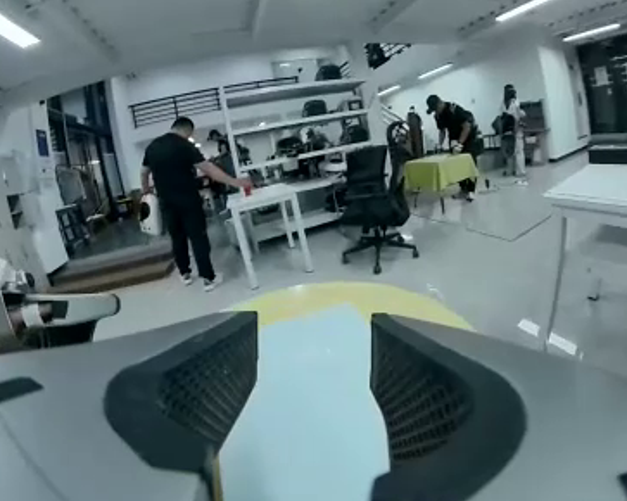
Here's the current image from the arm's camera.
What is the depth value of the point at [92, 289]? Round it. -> 9 ft
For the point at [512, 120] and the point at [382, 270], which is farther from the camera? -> the point at [512, 120]
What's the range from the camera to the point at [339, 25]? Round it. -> 10 ft
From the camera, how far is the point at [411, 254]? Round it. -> 8 ft
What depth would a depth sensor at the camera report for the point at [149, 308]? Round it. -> 8 ft
